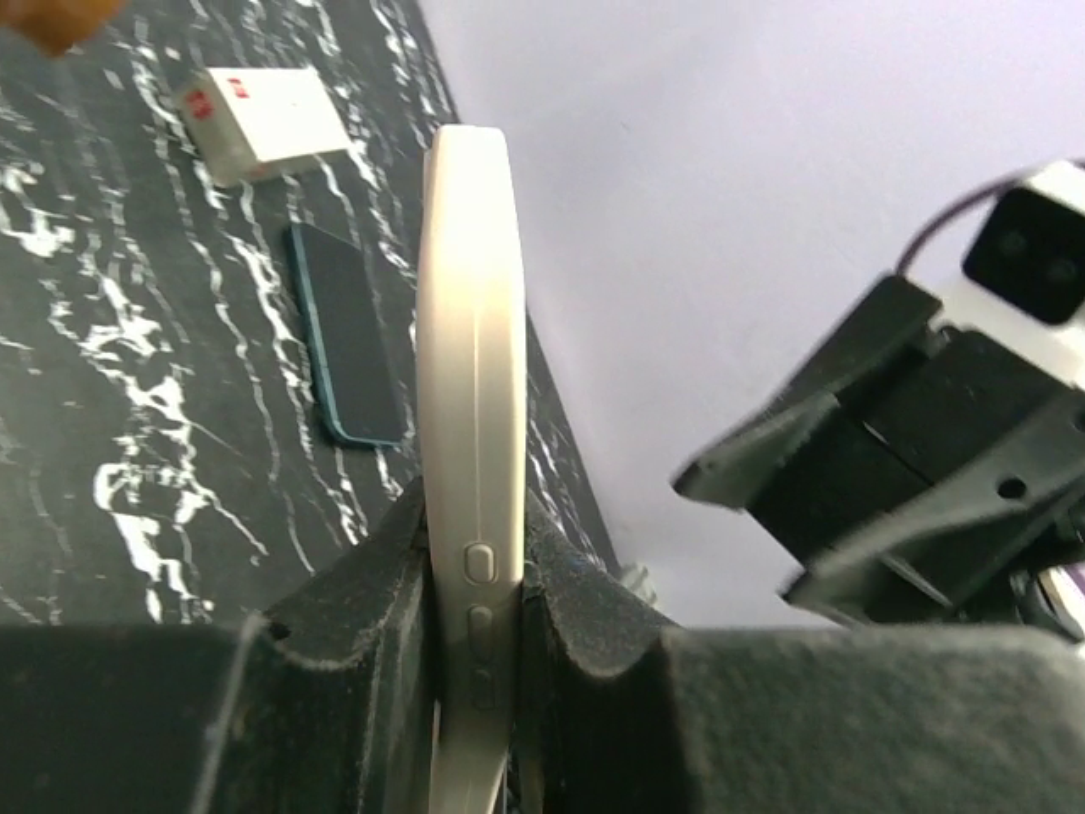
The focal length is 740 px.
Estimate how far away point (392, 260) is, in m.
0.558
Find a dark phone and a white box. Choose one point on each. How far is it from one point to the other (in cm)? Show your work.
Dark phone: pixel (356, 394), depth ≈ 45.0 cm
White box: pixel (261, 114), depth ≈ 41.6 cm
Gap across the image ≈ 16.6 cm
Depth gap = 45.0 - 41.6 = 3.4 cm
Straight-line distance = √(gap across the image² + depth gap²) = √(16.6² + 3.4²) = 16.9 cm
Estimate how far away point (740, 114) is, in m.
0.703
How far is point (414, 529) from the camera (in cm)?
11.3
